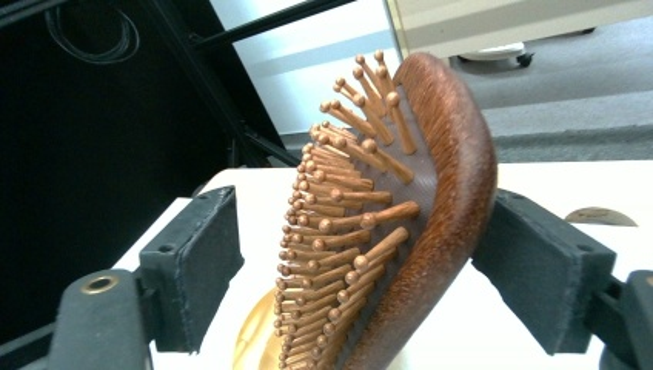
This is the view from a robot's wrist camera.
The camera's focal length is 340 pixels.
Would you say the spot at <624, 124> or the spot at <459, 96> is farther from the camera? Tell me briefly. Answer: The spot at <624, 124> is the more distant one.
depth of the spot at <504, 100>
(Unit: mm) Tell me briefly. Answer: The camera is 1439 mm from the spot at <504, 100>.
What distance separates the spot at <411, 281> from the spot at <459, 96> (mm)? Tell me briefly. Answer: Around 43 mm, point to point.
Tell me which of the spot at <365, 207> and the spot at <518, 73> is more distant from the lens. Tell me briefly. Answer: The more distant is the spot at <518, 73>.
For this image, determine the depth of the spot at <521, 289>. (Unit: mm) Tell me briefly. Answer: 78 mm from the camera.
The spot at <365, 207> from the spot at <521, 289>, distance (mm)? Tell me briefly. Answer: They're about 43 mm apart.
